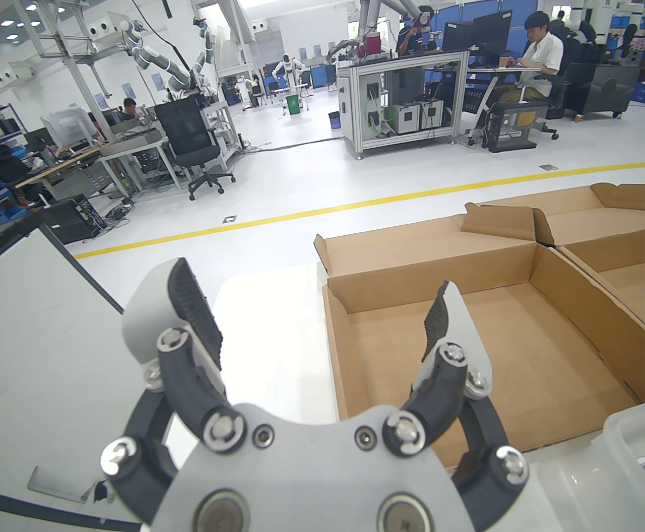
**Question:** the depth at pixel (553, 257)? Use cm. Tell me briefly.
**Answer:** From where the picture was taken, pixel (553, 257) is about 31 cm away.

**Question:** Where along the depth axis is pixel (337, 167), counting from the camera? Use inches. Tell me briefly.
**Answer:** From where the picture was taken, pixel (337, 167) is about 109 in away.

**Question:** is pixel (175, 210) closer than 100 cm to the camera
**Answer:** no

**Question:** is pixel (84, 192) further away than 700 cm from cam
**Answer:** no

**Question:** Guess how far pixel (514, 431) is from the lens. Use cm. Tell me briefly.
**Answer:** Pixel (514, 431) is at a depth of 22 cm.

